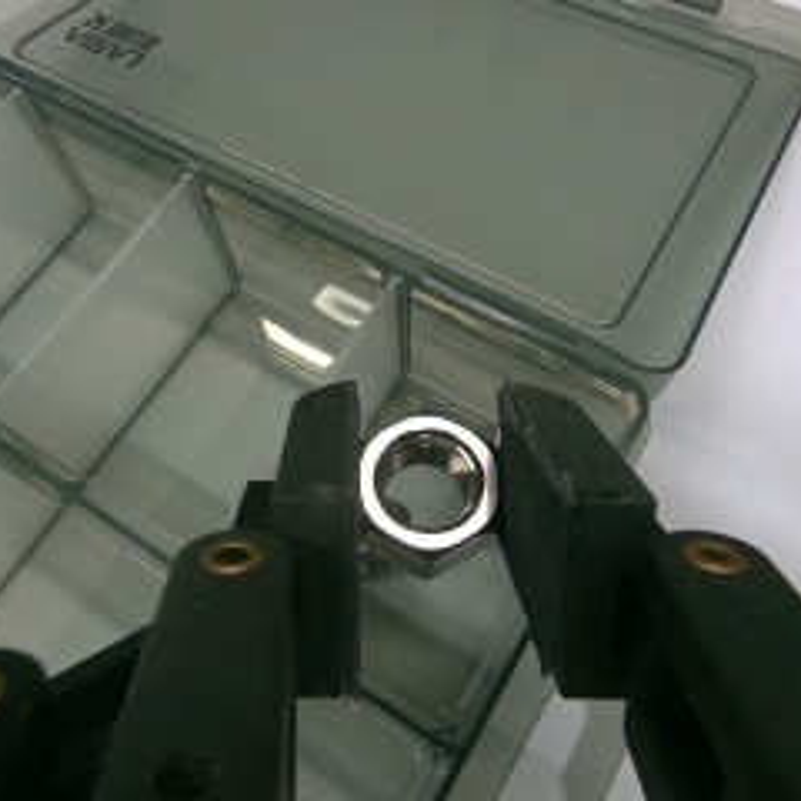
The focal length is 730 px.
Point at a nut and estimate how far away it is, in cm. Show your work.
Pixel: (432, 442)
Edges: (428, 418), (428, 575)
Span in the image = 575 - 418 = 157 px
Actual span ≈ 2.3 cm
Depth = focal length * actual span / span in the image = 730 * 2.3 / 157 = 10.7 cm
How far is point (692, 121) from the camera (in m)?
0.19
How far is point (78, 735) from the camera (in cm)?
6.1
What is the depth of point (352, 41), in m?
0.21
